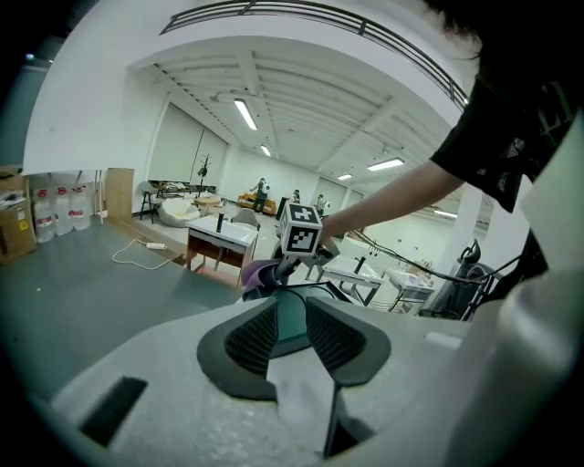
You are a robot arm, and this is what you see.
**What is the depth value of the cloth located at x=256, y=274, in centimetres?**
32.1 centimetres

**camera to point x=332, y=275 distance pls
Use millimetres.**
1170 millimetres

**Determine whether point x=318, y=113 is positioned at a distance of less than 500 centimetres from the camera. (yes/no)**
yes

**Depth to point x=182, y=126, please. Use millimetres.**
2382 millimetres

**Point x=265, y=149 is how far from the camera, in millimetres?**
4465 millimetres

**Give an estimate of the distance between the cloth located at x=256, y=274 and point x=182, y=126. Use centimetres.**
430.3 centimetres

